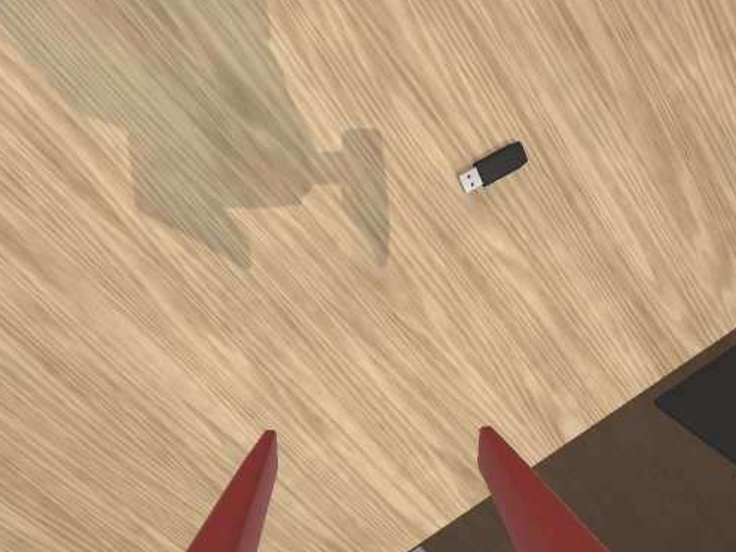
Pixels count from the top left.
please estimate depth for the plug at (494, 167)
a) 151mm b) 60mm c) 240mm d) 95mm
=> c
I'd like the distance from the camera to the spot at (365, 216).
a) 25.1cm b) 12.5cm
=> a
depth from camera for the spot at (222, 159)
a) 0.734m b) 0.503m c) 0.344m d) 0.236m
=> d
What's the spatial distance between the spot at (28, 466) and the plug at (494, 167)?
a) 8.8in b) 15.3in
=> b
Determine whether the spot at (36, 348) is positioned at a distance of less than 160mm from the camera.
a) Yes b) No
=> b
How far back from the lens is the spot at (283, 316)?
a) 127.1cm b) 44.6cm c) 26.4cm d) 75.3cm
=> c
